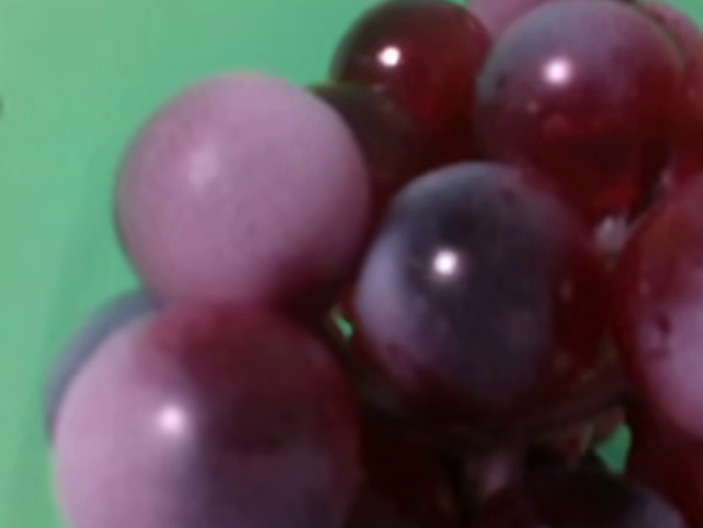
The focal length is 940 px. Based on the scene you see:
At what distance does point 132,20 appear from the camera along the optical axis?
29.4 centimetres

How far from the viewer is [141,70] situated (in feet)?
0.954

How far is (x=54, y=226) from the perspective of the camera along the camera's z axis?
0.283m

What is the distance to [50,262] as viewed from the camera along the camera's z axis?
28.1 centimetres

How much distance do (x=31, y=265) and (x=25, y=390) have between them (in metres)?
0.036

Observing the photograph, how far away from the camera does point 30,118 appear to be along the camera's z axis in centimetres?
28.9

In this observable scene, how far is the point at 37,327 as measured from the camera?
0.278 meters

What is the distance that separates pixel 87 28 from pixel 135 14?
0.60 inches

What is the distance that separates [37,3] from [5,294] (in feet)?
0.297

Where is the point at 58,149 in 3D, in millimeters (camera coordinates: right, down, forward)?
(-88, -34, 287)

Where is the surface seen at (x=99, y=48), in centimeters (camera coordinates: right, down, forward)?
(-7.7, -6.6, 29.3)

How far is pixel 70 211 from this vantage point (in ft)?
0.931

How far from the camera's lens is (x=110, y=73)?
0.955 feet

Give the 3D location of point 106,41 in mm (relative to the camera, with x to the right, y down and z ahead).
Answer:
(-75, -68, 293)

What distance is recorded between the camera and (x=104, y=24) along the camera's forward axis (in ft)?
0.965
